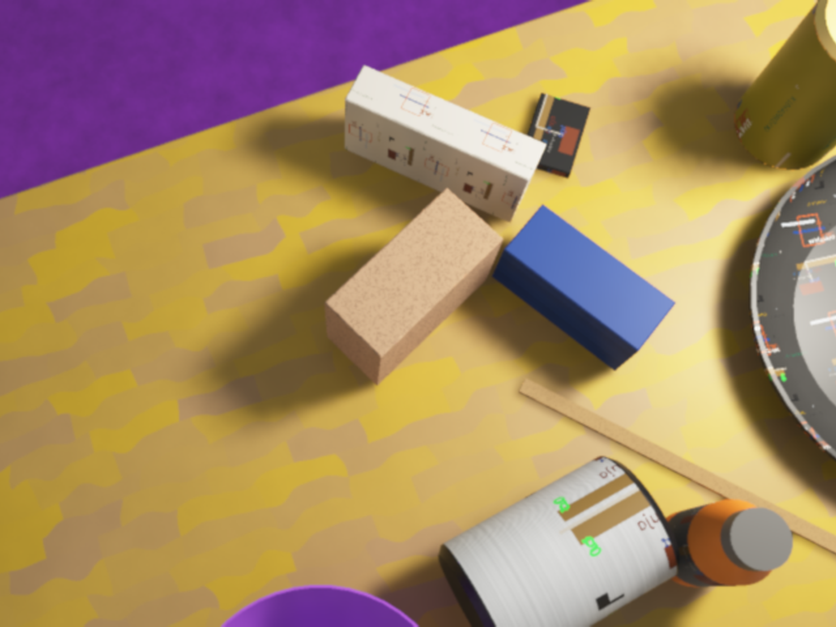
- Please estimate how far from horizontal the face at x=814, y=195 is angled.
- 31°
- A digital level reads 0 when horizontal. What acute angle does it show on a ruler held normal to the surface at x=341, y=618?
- 22°
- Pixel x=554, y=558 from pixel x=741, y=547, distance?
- 8.9 cm
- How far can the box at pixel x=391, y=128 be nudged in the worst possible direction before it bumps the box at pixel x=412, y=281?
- 2.8 cm
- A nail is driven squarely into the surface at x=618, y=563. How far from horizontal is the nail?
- 68°
